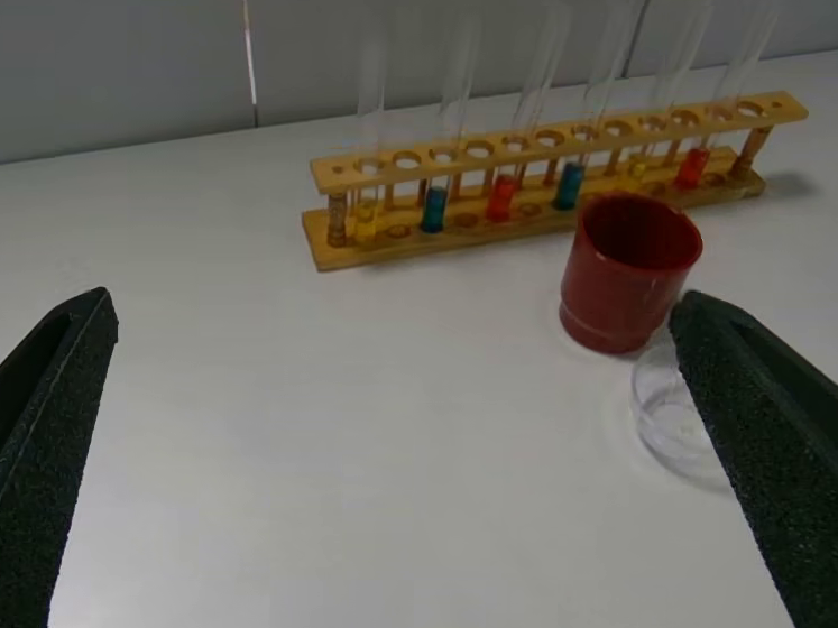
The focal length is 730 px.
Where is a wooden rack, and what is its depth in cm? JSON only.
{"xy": [489, 154], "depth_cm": 54.5}
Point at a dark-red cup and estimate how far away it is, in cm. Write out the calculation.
Position in the image: (638, 240)
Edge pixels: (581, 344), (657, 201)
Apparent span = √((657 - 581)² + (344 - 201)²) = 162 px
Actual span ≈ 11.2 cm
Distance = focal length × actual span / apparent span = 730 × 11.2 / 162 = 50.5 cm
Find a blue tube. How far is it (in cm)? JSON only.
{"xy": [569, 184], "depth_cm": 59.9}
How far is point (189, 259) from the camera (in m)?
0.585
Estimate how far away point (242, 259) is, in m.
0.583
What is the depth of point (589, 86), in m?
0.751
